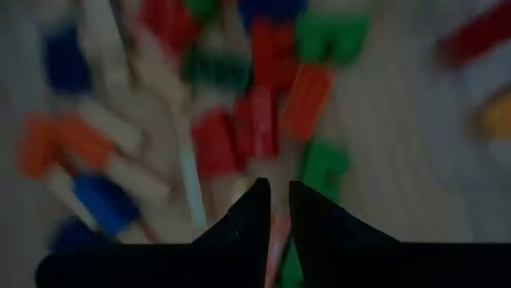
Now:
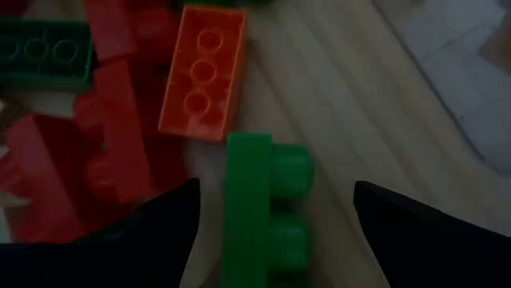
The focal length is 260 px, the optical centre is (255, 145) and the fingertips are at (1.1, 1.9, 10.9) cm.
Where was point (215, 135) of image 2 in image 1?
[306, 135]
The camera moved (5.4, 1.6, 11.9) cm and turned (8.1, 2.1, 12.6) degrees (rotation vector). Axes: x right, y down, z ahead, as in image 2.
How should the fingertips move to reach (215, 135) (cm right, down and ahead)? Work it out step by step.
Match in image 1: (306, 135)
Lens distortion: small
With the camera's turn undone = (306, 135) rotated by (-8.1, -2.1, -12.6) degrees = (297, 162)
Shift in x = 297 - 215 = 82 px
Pixels from centre = 297 - 255 = 42 px
Depth = (focal length * move right - pixels from centre * move ahead) / shift = (260 * 5.4 - 42 * 11.9) / 82 = (1404 - 499.8) / 82 = 904.2 / 82 = 11.0 cm
Right of the camera = (x - centre x) * depth / focal length = (215 - 255) * 11.0 / 260 = -1.7 cm
Down from the camera = (y - centre y) * depth / focal length = (135 - 145) * 11.0 / 260 = -0.4 cm
Offset = (right, down, depth) - fingertips = (-1.7, -0.4, 11.0) - (1.1, 1.9, 10.9) = (-2.8, -2.3, 0.1) cm
Between the fingers? no
